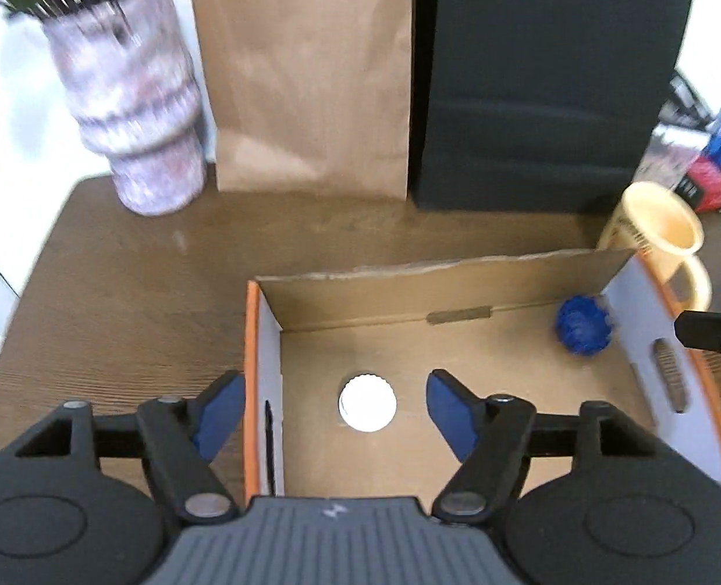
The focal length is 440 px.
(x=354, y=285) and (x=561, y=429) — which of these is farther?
(x=354, y=285)

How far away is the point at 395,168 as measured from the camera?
0.43 meters

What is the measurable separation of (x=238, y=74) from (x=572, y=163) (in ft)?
1.15

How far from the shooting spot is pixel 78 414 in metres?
0.08

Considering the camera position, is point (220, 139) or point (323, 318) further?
point (220, 139)

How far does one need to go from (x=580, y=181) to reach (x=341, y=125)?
263 millimetres

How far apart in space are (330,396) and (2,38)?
1.834 feet

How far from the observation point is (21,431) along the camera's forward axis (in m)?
0.28

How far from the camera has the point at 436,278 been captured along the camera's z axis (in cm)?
33.0

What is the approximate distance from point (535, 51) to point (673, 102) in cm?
19.6

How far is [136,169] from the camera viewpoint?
0.39m

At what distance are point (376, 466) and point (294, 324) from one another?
0.13 metres

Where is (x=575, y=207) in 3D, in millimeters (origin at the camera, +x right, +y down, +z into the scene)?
(247, -94, 449)

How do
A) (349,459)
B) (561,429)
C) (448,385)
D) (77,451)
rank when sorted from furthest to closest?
(349,459)
(448,385)
(561,429)
(77,451)

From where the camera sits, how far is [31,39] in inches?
13.17

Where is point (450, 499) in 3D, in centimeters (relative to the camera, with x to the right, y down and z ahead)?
(1.5, 3.3, 6.4)

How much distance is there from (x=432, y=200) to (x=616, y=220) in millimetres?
194

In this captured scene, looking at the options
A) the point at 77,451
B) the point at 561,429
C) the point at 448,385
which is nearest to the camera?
the point at 77,451

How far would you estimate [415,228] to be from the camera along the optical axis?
0.43 meters

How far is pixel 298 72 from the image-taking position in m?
0.36

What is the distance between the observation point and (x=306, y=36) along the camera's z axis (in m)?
0.34

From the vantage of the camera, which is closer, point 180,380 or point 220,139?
point 180,380

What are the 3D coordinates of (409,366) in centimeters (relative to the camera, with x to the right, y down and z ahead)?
(3.9, 5.8, 34.0)
